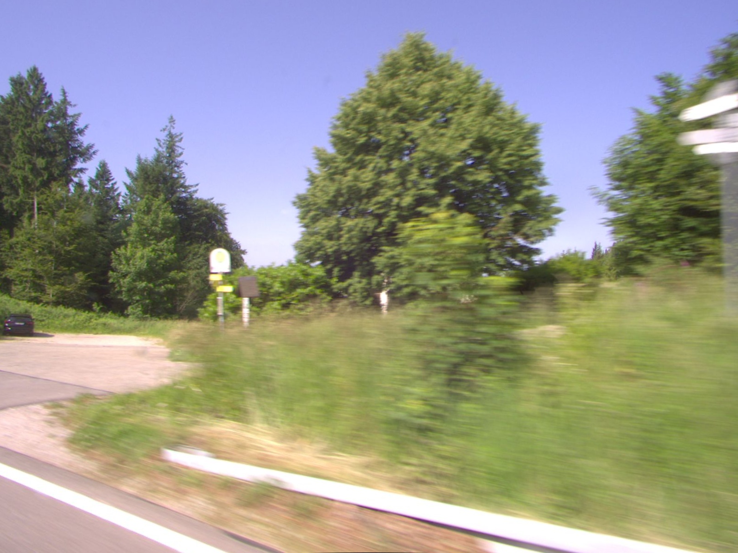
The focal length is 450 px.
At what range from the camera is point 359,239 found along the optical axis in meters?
16.6

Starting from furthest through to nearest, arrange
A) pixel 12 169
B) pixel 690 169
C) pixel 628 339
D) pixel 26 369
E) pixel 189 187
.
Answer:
pixel 189 187 → pixel 12 169 → pixel 690 169 → pixel 26 369 → pixel 628 339

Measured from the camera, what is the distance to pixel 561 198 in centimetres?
1600

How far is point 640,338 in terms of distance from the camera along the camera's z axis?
15.6 feet

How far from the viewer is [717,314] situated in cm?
480

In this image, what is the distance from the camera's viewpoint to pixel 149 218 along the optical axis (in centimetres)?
4946

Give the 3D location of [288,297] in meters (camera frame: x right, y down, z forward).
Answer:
(-3.01, 0.75, 17.01)

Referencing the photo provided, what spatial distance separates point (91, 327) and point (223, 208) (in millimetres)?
34813

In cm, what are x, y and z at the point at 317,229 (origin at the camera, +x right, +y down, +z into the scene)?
(-205, -177, 1796)

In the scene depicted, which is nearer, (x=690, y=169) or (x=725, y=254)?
(x=725, y=254)

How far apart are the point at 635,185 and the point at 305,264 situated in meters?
12.7

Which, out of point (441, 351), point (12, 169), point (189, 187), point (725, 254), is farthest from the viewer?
point (189, 187)

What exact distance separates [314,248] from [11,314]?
35782mm

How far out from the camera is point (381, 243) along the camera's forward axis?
16770 mm

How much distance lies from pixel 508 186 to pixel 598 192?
10.1 feet

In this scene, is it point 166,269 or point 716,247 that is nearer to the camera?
point 716,247

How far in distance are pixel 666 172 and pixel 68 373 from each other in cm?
1736

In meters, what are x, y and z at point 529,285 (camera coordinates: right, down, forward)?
(7.70, 0.43, 21.73)

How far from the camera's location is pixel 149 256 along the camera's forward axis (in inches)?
1791

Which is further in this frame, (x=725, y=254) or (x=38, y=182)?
(x=38, y=182)

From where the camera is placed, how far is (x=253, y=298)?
17160 millimetres

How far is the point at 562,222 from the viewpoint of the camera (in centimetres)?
1581

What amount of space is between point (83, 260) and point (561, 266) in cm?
5118
